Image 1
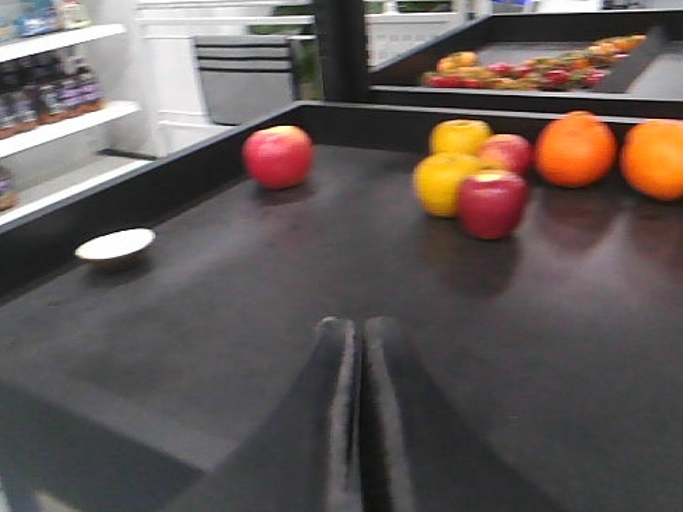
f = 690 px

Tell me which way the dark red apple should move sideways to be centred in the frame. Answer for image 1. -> left
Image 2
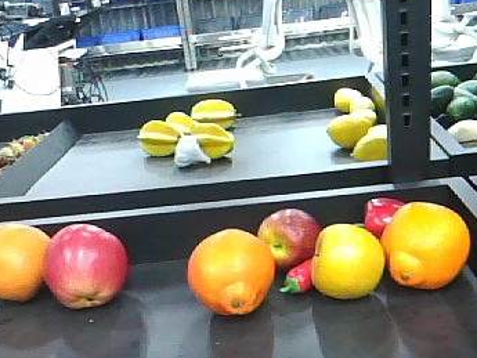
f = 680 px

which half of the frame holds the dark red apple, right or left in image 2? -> left
